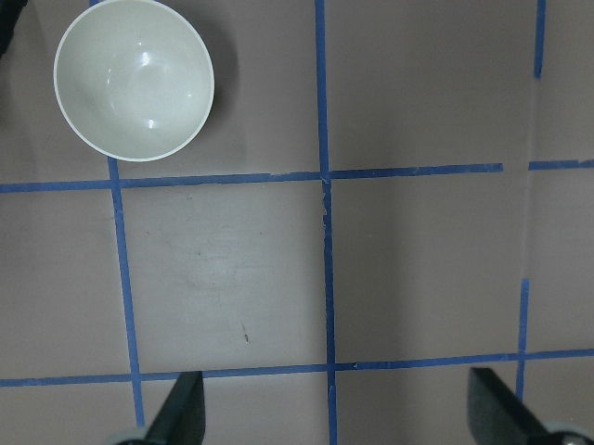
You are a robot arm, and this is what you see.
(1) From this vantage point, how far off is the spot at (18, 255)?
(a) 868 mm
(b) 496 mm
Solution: (b)
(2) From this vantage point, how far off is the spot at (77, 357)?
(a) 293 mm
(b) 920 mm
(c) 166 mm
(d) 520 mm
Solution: (d)
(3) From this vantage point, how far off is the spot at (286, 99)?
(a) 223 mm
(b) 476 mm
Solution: (b)
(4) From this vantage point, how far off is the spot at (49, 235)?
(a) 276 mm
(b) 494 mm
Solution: (b)
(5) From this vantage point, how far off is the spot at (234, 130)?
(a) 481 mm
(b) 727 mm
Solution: (a)
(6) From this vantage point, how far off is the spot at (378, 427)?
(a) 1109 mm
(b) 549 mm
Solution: (b)
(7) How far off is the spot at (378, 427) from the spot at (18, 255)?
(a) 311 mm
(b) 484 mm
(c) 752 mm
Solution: (b)
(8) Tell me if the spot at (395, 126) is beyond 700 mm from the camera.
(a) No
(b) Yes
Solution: (a)
